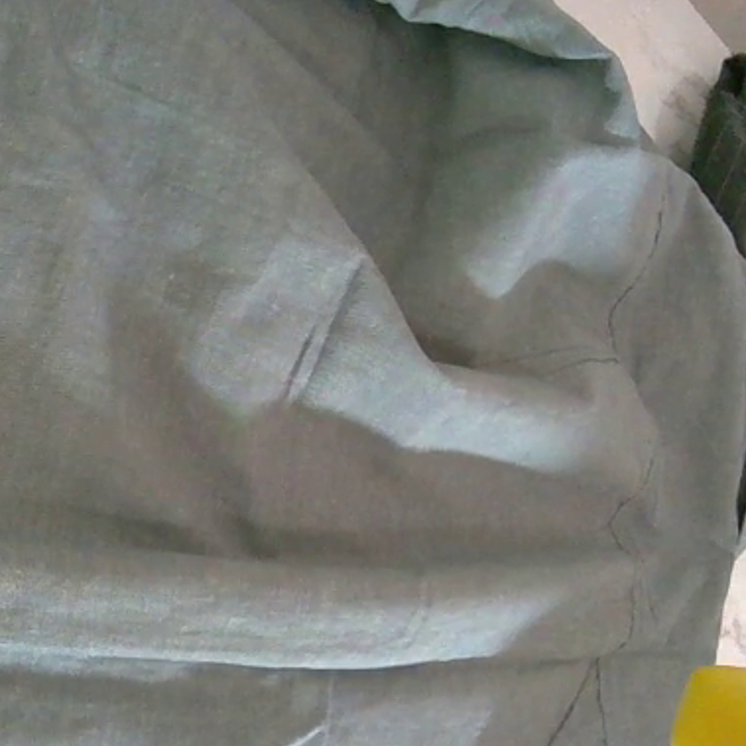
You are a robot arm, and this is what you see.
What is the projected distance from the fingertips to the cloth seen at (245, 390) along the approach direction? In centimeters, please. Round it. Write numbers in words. Fifteen centimetres.
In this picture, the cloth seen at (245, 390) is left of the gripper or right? Left.
